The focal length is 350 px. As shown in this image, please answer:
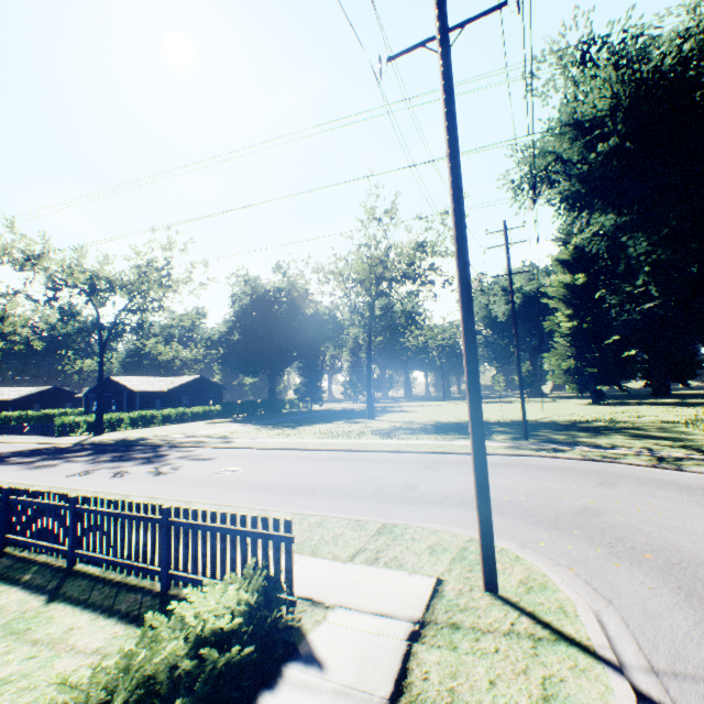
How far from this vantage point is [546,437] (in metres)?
19.3

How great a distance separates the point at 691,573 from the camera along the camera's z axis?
5.34 m

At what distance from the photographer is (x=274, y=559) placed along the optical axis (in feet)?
16.2

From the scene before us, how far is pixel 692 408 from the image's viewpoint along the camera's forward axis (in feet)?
102

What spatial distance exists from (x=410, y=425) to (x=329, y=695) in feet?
86.5

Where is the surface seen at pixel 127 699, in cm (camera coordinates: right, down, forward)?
(-186, 287, 291)

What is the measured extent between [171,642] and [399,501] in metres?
6.88

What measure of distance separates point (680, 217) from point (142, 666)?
143 feet

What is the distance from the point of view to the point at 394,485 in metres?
11.1

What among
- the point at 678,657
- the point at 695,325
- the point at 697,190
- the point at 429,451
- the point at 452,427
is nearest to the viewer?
the point at 678,657

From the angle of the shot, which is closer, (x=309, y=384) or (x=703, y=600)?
(x=703, y=600)

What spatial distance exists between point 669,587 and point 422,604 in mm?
3558

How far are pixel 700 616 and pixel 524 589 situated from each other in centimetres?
199

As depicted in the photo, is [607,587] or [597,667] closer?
[597,667]

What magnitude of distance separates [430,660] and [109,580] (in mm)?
5533

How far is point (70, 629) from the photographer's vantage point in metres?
4.77

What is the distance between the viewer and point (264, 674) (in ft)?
12.1

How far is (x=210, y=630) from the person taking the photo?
3.74m

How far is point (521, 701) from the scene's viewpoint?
325 centimetres

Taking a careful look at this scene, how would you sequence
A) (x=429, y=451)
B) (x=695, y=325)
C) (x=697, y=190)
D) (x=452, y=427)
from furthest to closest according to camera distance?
(x=695, y=325) > (x=697, y=190) > (x=452, y=427) > (x=429, y=451)

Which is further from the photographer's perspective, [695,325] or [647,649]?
[695,325]

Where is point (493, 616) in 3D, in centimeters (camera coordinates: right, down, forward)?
(179, 334, 445)

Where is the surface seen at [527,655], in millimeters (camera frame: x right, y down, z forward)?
(1892, 3267, 3795)
